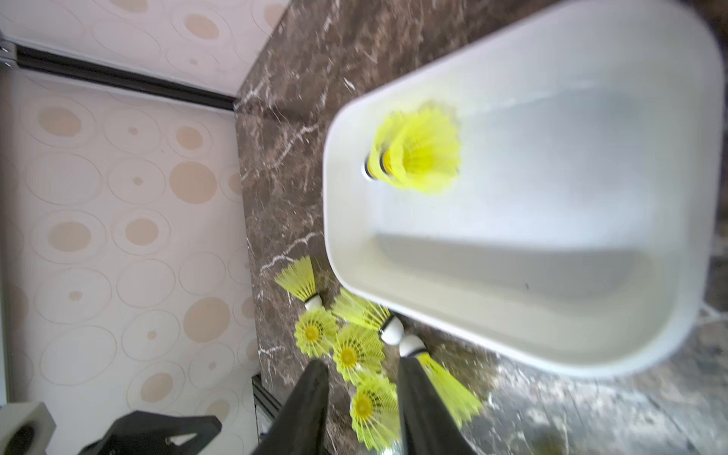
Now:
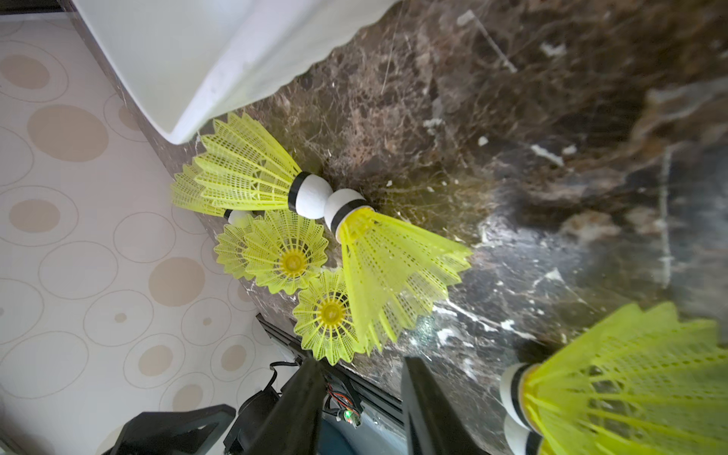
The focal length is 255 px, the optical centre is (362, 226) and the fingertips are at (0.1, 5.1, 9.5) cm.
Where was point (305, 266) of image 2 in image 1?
[355, 363]
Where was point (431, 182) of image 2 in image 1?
[468, 358]
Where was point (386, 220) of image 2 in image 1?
[438, 367]
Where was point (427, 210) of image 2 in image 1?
[461, 370]
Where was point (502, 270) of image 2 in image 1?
[496, 423]
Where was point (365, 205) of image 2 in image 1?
[426, 351]
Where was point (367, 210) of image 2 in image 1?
[428, 356]
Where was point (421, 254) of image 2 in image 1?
[451, 395]
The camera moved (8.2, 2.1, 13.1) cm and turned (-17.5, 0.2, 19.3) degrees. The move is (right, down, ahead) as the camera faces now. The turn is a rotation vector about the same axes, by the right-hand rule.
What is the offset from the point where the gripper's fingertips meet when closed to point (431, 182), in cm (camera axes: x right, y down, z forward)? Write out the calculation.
In image 1: (468, 358)
Lens distortion: small, but non-square pixels can throw off triangulation
Estimated depth ≈ 11.8 cm
Right of the camera = (x − centre x) × depth / focal length = (431 − 362) × 11.8 / 255 = 3.2 cm
Down from the camera = (y − centre y) × depth / focal length = (182 − 226) × 11.8 / 255 = -2.0 cm
Offset = (right, down, depth) − fingertips = (3.2, -2.0, 11.8) − (0.1, 5.1, 9.5) = (3.1, -7.1, 2.3) cm
Between the fingers? no
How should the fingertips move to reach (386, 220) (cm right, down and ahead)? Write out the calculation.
In image 1: (438, 367)
Lens distortion: small
With the camera's turn undone = (438, 367) rotated by (17.5, -0.2, -19.3) degrees = (456, 250)
Disparity in x = 456 − 386 = 70 px
Pixels from centre = 456 − 362 = 94 px
Depth = (focal length × move right − pixels from centre × move ahead) / disparity = (255 × 8.2 − 94 × 13.1) / 70 = (2091 − 1231.4) / 70 = 859.6 / 70 = 12.3 cm
Right of the camera = (x − centre x) × depth / focal length = (386 − 362) × 12.3 / 255 = 1.2 cm
Down from the camera = (y − centre y) × depth / focal length = (220 − 226) × 12.3 / 255 = -0.3 cm
Offset = (right, down, depth) − fingertips = (1.2, -0.3, 12.3) − (0.1, 5.1, 9.5) = (1.1, -5.4, 2.8) cm
Between the fingers? no
